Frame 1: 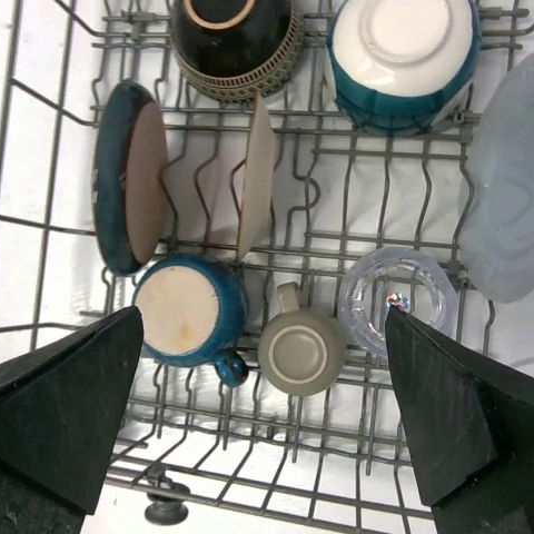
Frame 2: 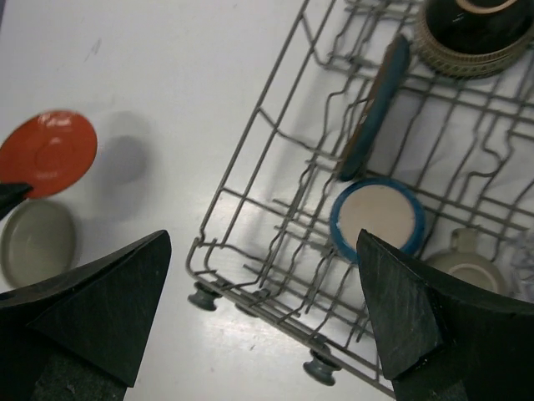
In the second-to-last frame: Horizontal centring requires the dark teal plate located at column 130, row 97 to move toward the right.
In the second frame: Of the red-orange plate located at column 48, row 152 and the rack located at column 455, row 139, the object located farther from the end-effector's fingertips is the red-orange plate.
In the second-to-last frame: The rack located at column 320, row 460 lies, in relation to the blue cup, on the right side of it in the image.
